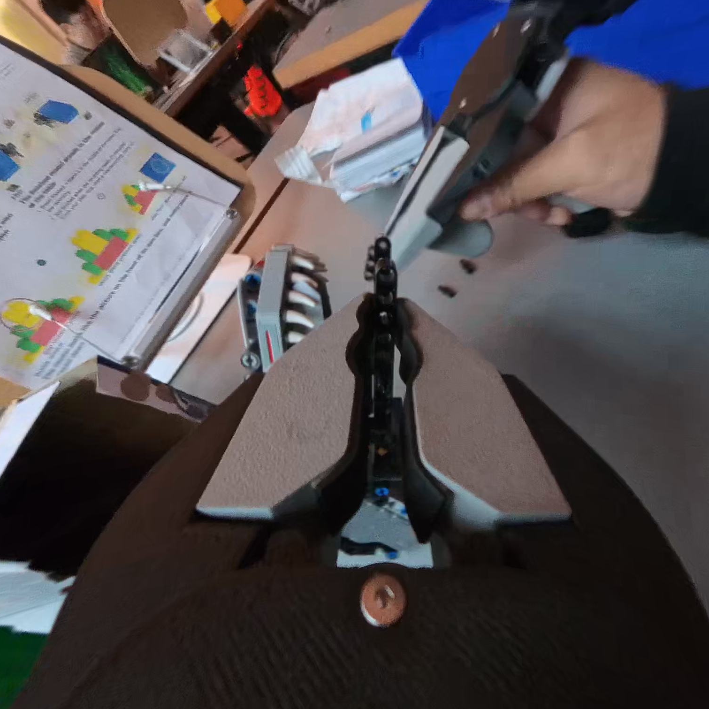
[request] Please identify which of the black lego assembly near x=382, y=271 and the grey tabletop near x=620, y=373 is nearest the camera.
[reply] The black lego assembly is closer to the camera.
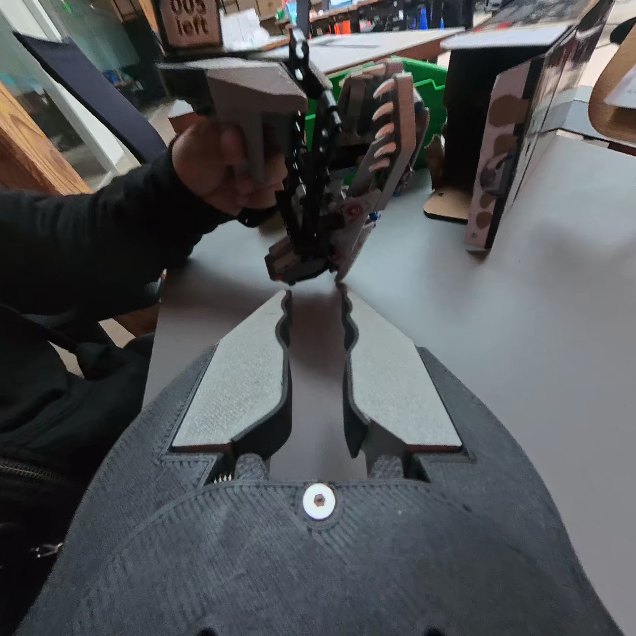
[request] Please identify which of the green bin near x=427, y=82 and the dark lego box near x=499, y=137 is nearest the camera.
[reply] The dark lego box is closer to the camera.
